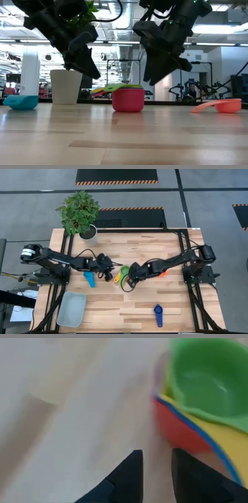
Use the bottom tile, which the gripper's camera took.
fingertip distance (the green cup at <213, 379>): 11.5 cm
